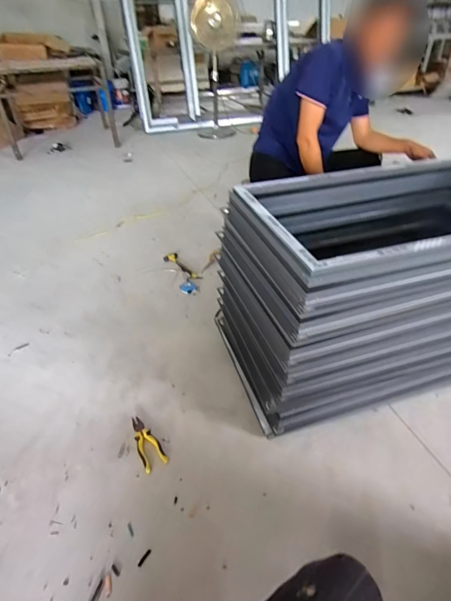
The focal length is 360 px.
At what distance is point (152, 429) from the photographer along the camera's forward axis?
1.148 meters

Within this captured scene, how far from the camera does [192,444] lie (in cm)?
110.7

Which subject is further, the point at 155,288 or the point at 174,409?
the point at 155,288

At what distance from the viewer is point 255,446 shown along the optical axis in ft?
3.565

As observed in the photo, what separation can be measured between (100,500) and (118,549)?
13.6 centimetres

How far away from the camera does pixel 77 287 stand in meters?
1.785

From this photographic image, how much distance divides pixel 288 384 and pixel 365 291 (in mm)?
290

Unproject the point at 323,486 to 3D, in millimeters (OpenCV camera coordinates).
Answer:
(270, 511, 992)

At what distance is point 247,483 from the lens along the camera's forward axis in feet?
3.299

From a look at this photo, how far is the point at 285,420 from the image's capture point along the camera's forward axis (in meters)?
1.038

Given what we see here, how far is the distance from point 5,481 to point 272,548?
74.5 cm

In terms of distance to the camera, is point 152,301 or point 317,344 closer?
point 317,344

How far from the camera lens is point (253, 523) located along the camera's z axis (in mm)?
925

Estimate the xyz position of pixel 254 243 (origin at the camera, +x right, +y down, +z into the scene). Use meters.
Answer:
(0.077, -0.149, 0.959)

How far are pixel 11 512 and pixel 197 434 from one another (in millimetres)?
529

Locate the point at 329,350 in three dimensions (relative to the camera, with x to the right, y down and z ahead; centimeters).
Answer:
(25.3, 12.1, 88.2)

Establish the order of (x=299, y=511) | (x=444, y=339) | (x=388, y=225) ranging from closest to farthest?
(x=299, y=511)
(x=444, y=339)
(x=388, y=225)

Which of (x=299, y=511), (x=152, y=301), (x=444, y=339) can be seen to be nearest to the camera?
(x=299, y=511)

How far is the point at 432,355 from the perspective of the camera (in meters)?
1.086

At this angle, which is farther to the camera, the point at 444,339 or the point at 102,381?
the point at 102,381

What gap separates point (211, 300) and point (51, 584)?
111.4cm

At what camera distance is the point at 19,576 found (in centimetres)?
83.4

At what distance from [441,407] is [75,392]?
1231 millimetres
